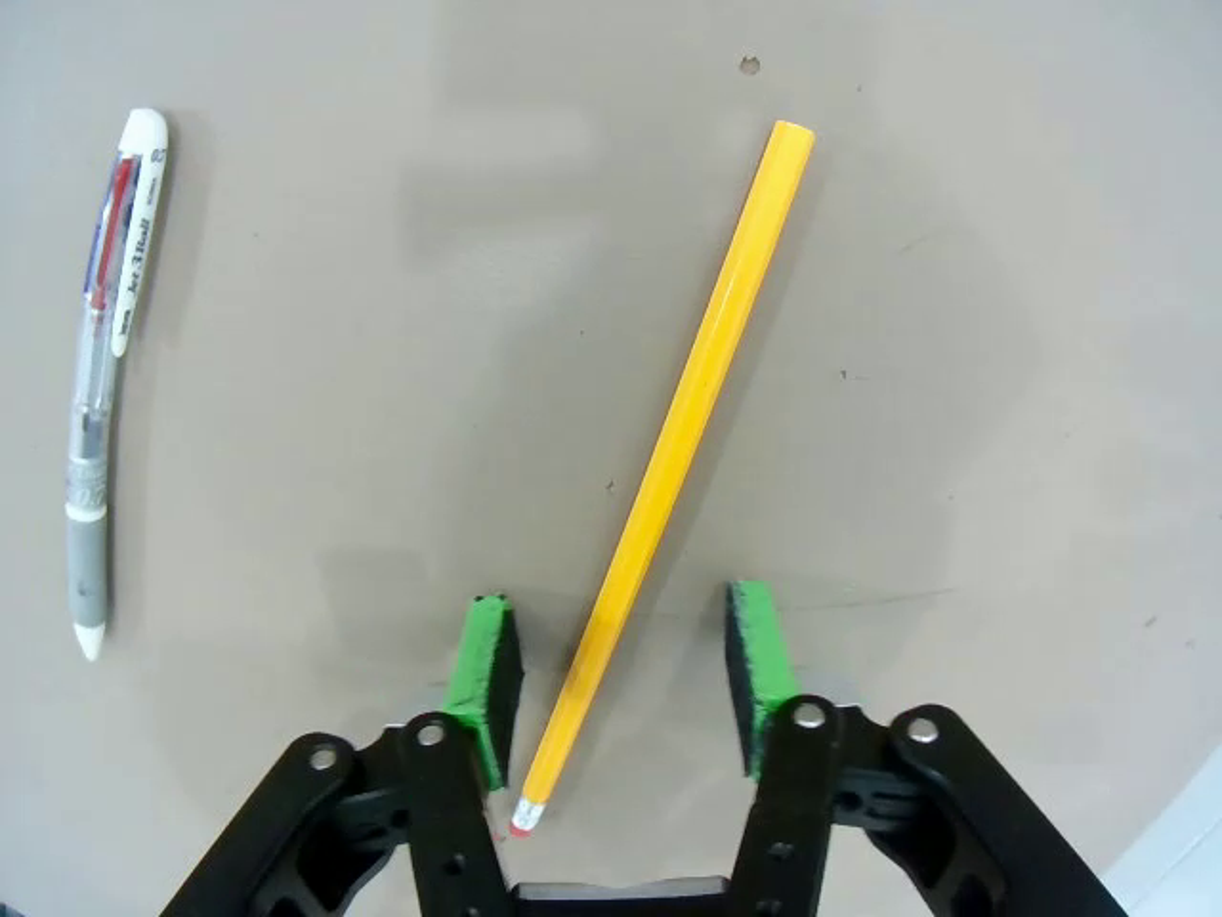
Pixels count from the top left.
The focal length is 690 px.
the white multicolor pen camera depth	11.1 centimetres
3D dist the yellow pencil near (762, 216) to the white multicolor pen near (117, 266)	12.8 centimetres
